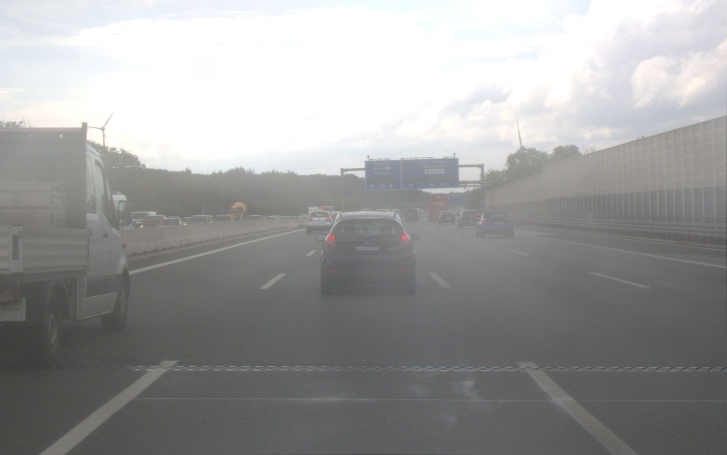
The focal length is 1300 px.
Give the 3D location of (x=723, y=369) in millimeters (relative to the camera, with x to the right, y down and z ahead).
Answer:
(3438, 1377, 12318)

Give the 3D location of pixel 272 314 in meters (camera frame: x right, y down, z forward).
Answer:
(-1.26, 1.30, 18.51)

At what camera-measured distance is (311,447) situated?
323 inches

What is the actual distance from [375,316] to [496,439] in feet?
30.2

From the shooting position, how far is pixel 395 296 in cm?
2109

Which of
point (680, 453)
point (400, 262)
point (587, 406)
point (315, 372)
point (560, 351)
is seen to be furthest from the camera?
point (400, 262)

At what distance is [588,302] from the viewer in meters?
20.3

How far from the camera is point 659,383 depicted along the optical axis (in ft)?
37.4

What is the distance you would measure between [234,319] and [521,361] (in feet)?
19.7

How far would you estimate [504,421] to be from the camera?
9137 millimetres

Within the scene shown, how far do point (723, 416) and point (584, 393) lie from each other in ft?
4.73

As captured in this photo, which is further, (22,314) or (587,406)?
(22,314)

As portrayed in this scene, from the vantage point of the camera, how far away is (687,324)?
16.7 meters

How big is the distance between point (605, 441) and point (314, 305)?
12.1 m

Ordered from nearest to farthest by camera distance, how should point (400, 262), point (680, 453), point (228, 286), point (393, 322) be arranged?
point (680, 453) → point (393, 322) → point (400, 262) → point (228, 286)

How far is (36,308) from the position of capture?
12.1m

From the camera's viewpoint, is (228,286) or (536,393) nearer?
(536,393)

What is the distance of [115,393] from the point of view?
34.8 ft

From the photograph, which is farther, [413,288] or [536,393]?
[413,288]

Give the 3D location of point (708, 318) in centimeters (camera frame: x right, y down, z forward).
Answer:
(470, 129, 1756)

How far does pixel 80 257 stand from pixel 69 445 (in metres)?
4.93

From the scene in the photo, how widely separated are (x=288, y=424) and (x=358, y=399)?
1.20 m

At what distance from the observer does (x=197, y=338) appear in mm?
15132
